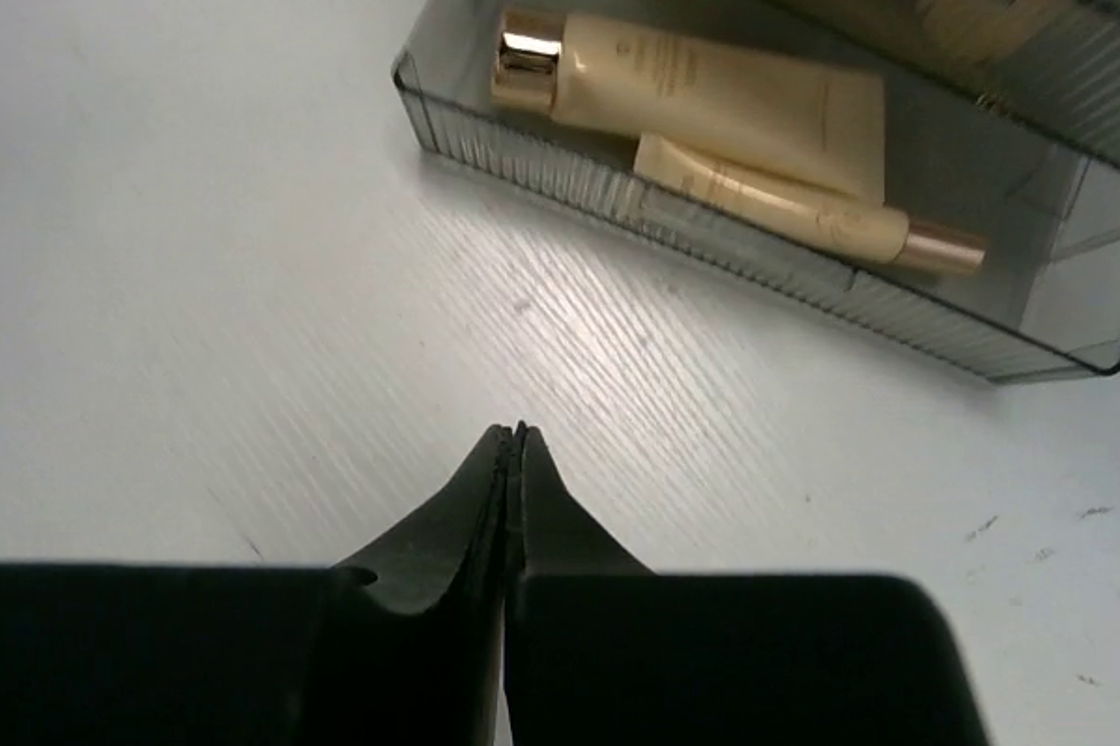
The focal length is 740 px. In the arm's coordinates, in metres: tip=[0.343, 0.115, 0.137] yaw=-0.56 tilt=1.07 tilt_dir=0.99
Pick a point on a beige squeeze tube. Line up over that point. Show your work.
Beige squeeze tube: pixel (782, 116)
Where the gripper would land: (517, 468)
Error right in the picture ≈ 0.088 m
Error up in the picture ≈ 0.116 m
Picture right, in the arm's axes = (cos(yaw), sin(yaw)) = (cos(-0.56), sin(-0.56)) = (0.847, -0.531)
Picture up, in the arm's axes = (-sin(yaw), cos(yaw)) = (0.531, 0.847)
Move = error right · picture right + error up · picture up = 0.088 · (0.847, -0.531) + 0.116 · (0.531, 0.847) = (0.136, 0.052) m
Target = tip + move = (0.343, 0.115) + (0.136, 0.052) = (0.479, 0.167) m
Length of the move = √(0.136² + 0.052²) = 0.146 m
Lined up already (within 0.02 m)? 0.146 ≥ 0.02, so no
